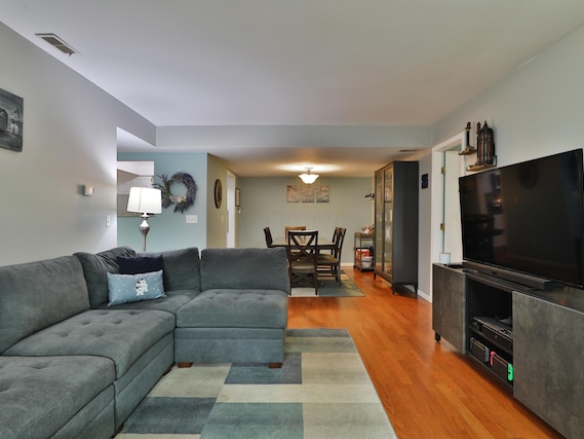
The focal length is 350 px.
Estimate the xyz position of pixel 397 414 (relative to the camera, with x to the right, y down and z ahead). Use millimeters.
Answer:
(619, 1139, 2019)

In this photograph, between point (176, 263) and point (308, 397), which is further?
point (176, 263)

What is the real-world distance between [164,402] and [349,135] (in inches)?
146

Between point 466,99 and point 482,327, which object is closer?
point 482,327

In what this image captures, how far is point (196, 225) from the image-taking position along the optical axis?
5.08m

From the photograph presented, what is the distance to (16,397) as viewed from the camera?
1327 mm

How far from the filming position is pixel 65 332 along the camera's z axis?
6.75 ft

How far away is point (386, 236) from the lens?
5.66 metres

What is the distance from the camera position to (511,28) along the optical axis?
2192 mm

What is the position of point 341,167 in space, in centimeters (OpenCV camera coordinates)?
(94, -100, 659)

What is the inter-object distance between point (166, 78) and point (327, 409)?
9.54ft

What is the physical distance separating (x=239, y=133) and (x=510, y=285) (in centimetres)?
363

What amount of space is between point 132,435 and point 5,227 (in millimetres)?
1560

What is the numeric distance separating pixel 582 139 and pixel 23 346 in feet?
11.4

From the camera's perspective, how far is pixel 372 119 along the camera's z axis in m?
4.34

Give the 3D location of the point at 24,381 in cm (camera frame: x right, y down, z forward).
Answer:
(-111, 67, 145)

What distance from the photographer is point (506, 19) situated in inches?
82.2

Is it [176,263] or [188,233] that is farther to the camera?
[188,233]

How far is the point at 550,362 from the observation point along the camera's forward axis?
1.78 meters

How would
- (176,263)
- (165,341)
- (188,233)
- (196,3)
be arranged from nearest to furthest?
(196,3), (165,341), (176,263), (188,233)

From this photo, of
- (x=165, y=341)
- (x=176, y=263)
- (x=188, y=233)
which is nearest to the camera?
(x=165, y=341)

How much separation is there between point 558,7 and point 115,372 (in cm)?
316

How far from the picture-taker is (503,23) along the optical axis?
84.0 inches
